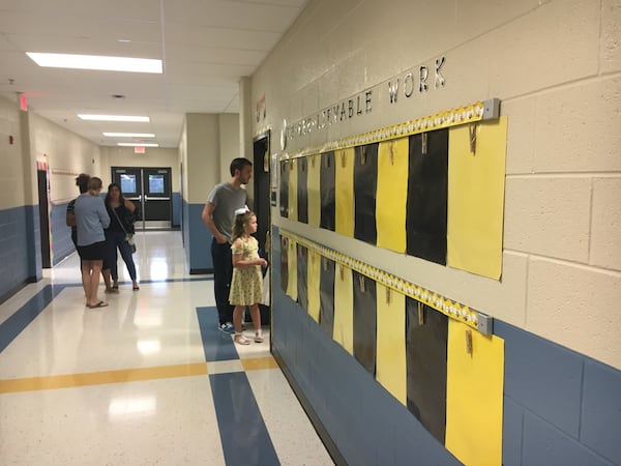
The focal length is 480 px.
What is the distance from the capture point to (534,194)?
1.08 meters

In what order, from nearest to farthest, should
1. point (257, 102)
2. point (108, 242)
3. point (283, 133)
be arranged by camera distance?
point (283, 133) < point (257, 102) < point (108, 242)

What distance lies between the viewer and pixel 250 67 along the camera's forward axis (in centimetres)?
452

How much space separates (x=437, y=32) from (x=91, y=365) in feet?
11.2

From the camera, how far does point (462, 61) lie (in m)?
1.35

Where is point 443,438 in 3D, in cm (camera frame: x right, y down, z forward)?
(41, 63, 146)

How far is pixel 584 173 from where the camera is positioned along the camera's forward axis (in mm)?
955

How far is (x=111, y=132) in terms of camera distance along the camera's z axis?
10523 mm

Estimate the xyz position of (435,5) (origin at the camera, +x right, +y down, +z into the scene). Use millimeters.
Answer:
(386, -703, 1474)

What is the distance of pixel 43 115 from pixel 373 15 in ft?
24.5

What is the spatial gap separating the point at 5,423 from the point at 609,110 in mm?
3263

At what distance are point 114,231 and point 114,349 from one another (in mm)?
2434

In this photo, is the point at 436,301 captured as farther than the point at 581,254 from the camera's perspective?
Yes

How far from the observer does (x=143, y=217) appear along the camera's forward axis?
47.5ft

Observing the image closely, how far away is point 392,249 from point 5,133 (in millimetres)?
6074

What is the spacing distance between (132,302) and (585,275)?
17.5 ft

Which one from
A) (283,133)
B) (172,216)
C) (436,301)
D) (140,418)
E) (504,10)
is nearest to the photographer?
(504,10)

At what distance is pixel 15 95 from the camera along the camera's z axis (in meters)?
5.95

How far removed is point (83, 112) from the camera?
24.4 feet

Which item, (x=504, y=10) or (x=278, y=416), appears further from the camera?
(x=278, y=416)

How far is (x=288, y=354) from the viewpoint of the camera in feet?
11.2

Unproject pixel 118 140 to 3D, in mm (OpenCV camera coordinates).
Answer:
(-5104, -2463, 12664)

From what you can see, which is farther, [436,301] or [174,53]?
[174,53]
